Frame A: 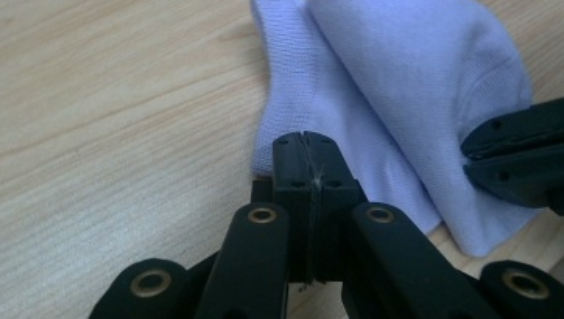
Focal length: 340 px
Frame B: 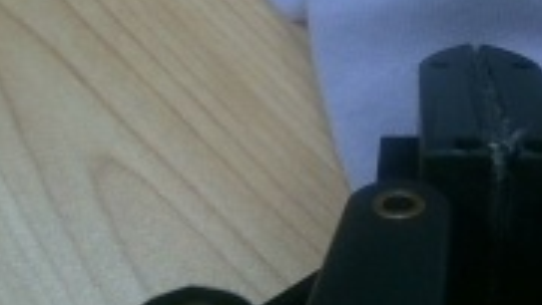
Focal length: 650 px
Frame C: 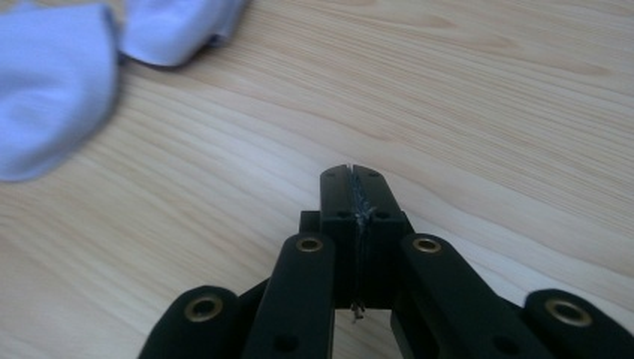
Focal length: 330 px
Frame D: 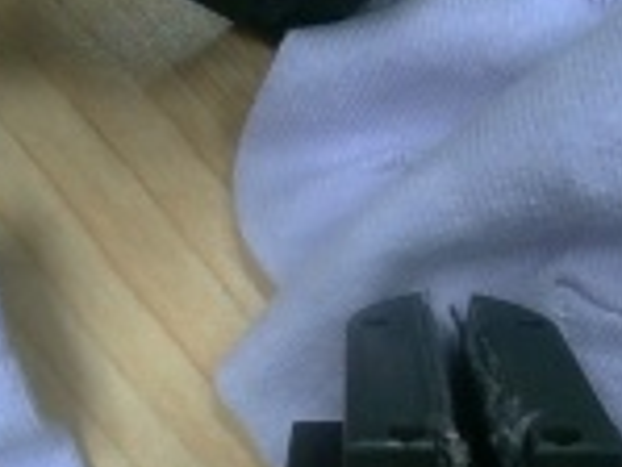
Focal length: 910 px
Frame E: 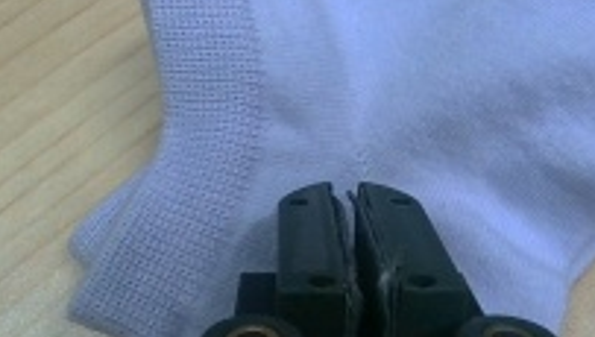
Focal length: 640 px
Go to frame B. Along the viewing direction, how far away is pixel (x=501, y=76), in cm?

The photo places pixel (x=501, y=76) at a depth of 8.4 centimeters.

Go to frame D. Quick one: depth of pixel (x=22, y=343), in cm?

Pixel (x=22, y=343) appears at a camera distance of 11.6 centimeters.

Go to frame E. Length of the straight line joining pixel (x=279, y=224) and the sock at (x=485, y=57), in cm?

The estimated distance from the sock at (x=485, y=57) to pixel (x=279, y=224) is 4.3 centimeters.

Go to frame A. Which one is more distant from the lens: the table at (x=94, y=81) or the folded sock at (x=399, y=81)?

When the table at (x=94, y=81) and the folded sock at (x=399, y=81) are compared by camera distance, the farther is the table.

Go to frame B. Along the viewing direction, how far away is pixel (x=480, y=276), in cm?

Pixel (x=480, y=276) sits 7.5 centimeters from the camera.

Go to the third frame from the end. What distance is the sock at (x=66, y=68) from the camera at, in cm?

From where the picture was taken, the sock at (x=66, y=68) is about 16.8 centimeters away.

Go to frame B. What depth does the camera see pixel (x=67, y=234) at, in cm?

Measured from the camera, pixel (x=67, y=234) is 12.2 centimeters away.

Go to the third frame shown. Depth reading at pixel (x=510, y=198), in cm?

Pixel (x=510, y=198) appears at a camera distance of 13.8 centimeters.

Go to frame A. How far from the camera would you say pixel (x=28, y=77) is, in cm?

Pixel (x=28, y=77) sits 12.4 centimeters from the camera.

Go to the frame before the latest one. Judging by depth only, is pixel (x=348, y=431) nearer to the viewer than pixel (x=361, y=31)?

yep

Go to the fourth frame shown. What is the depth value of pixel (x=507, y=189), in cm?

The estimated depth of pixel (x=507, y=189) from the camera is 8.7 centimeters.

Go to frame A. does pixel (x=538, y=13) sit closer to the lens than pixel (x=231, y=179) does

nope

